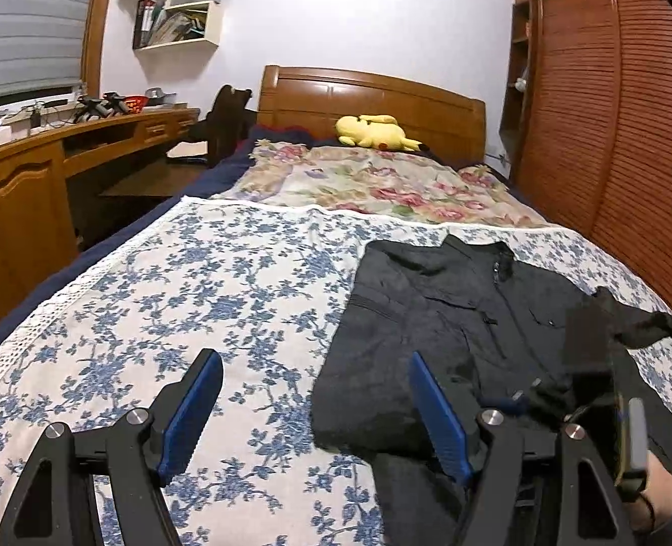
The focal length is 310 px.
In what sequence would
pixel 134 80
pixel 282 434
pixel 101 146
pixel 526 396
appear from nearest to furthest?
pixel 282 434
pixel 526 396
pixel 101 146
pixel 134 80

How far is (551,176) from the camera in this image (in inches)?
48.36

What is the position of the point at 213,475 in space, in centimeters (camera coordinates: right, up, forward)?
(-9.3, -15.9, 19.3)

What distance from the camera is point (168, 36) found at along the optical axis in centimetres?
127.7

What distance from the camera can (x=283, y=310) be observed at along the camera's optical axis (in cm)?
41.6

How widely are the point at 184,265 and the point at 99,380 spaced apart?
0.268 metres

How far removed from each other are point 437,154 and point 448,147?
0.101 meters

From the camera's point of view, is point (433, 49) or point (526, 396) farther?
point (433, 49)

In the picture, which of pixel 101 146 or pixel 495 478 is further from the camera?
pixel 101 146

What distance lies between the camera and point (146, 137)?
3.917ft

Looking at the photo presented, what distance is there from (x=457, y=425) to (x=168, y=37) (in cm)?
216.5

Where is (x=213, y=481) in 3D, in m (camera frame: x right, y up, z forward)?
(-0.092, -0.162, 0.188)

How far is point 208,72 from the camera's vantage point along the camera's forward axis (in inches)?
62.02

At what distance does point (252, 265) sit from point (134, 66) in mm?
1901

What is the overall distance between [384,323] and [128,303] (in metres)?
0.352

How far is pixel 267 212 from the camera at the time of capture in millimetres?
733

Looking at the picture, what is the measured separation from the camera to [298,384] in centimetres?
30.9

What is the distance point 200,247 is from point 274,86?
1.521 metres

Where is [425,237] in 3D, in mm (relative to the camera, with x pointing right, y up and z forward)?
(210, 82, 708)

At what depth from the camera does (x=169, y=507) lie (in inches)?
6.11

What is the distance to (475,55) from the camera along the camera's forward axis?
155.3cm

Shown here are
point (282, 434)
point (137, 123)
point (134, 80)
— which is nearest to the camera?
point (282, 434)

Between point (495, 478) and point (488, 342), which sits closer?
point (495, 478)
